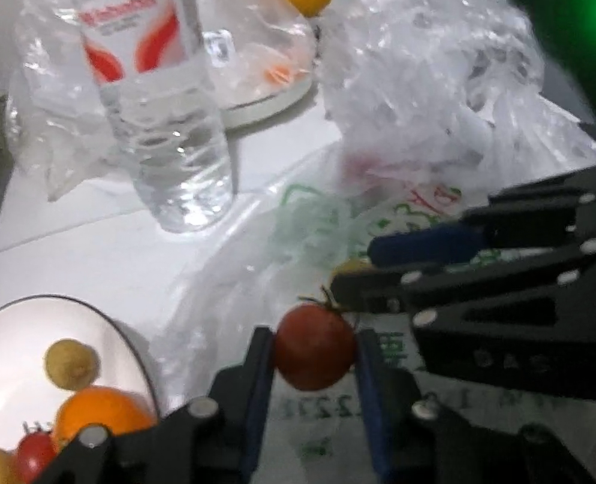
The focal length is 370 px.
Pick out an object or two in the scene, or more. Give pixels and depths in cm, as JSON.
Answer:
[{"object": "tomato", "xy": [316, 353], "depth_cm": 10.8}]

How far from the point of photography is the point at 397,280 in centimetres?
13.3

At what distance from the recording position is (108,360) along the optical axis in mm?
149

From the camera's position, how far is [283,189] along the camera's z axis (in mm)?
191

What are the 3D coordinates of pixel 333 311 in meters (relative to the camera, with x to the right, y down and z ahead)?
(0.012, 0.023, 0.119)

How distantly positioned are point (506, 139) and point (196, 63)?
19.2cm

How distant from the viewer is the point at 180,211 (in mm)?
224

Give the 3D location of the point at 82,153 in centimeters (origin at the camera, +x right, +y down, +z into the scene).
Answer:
(-19.2, -8.0, 28.0)

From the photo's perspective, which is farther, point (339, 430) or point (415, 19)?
point (415, 19)

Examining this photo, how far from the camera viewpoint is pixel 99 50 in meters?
0.14

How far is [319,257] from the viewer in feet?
0.65

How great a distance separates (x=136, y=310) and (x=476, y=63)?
25.6cm

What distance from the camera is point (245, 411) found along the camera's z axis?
79mm

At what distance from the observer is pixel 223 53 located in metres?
0.28

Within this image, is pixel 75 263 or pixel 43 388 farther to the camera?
pixel 75 263

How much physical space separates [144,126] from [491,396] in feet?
0.72

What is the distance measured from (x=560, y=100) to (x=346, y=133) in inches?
19.14

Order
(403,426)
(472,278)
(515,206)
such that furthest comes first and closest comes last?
1. (515,206)
2. (472,278)
3. (403,426)
